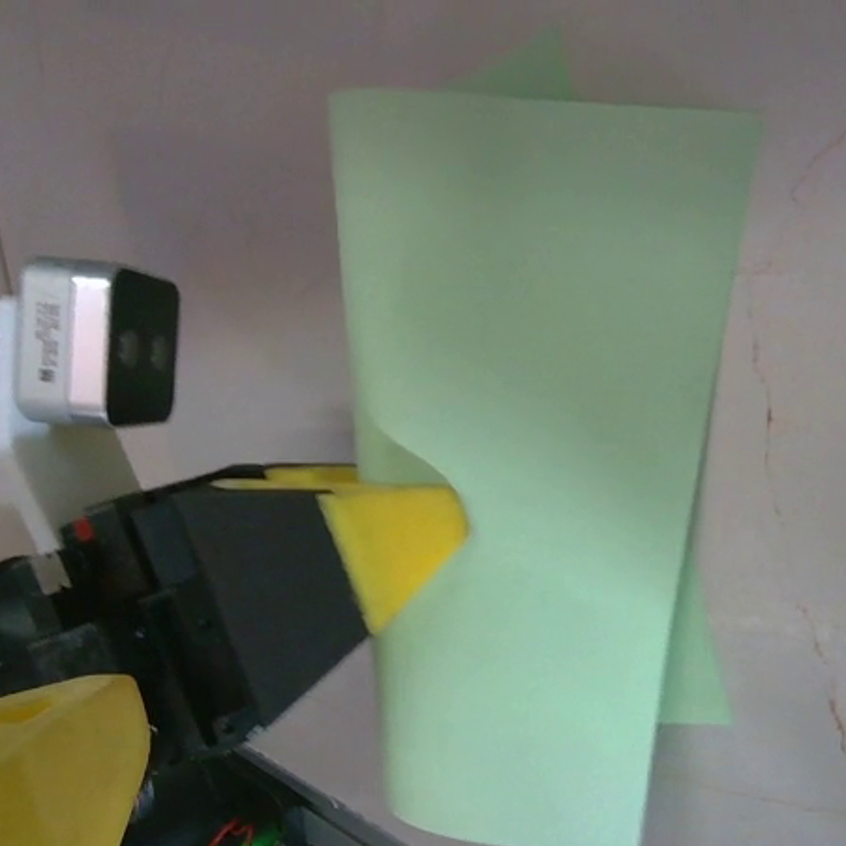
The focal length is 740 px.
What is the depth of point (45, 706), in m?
0.082
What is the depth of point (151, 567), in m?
0.179
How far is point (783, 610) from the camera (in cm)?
18.2
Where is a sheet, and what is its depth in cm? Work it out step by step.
Location: (544, 432)
Edges: (356, 440), (703, 458)
Apparent span = √((703 - 356)² + (458 - 440)²) = 347 px
Actual span ≈ 9.7 cm
Distance = focal length · actual span / apparent span = 740 · 9.7 / 347 = 20.7 cm
